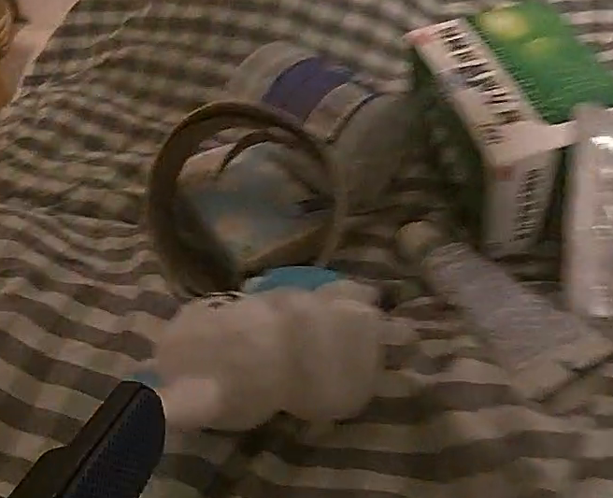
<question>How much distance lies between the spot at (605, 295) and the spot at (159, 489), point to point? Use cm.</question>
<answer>15.9 cm</answer>
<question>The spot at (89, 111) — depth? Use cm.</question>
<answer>32.9 cm</answer>
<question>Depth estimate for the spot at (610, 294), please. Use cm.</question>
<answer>18.4 cm</answer>
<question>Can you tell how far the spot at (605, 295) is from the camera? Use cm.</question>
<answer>18.4 cm</answer>
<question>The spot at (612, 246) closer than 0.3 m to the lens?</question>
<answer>Yes</answer>
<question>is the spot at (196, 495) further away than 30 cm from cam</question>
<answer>No</answer>
